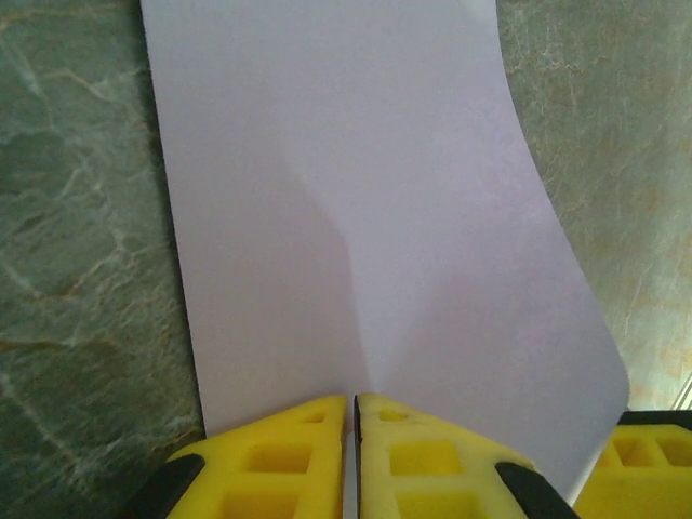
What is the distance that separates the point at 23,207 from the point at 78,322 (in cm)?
1.7

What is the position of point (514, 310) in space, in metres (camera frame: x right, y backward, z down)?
(0.059, -0.145, 0.017)

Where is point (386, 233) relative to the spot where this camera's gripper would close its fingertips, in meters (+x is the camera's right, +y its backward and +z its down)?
(0.009, -0.006, -0.041)

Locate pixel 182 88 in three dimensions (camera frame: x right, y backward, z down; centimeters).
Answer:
(-2.5, -6.5, -2.7)

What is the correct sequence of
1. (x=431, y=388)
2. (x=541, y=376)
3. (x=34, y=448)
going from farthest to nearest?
(x=541, y=376)
(x=431, y=388)
(x=34, y=448)

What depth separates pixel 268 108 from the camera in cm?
7.6

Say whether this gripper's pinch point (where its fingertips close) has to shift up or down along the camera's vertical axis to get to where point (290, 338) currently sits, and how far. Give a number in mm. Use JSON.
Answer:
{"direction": "up", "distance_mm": 19}

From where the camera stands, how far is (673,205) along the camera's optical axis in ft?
1.00

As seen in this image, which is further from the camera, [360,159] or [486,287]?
[486,287]

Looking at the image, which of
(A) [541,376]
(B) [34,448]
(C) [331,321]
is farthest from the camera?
(A) [541,376]

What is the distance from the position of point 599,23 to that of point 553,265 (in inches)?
3.99

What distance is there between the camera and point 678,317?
1.226 feet

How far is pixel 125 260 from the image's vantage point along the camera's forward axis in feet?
0.21

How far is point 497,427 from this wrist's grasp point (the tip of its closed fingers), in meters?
0.07

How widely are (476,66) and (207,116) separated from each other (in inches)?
3.23

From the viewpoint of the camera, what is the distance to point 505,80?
12.8cm

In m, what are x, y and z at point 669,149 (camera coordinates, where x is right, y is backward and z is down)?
(0.216, -0.277, -0.073)

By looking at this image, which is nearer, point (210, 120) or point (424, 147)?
point (210, 120)

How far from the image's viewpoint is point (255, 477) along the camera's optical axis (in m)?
0.06

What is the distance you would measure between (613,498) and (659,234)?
0.768 feet

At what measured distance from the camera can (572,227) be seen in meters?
0.18

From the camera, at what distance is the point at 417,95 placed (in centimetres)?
10.3

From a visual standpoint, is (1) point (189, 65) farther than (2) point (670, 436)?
No

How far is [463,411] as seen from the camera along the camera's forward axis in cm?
12.7

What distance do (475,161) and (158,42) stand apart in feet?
0.29

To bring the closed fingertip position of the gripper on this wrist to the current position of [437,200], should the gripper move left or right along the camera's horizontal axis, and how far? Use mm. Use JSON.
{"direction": "right", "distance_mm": 24}

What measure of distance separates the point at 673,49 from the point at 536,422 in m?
0.24
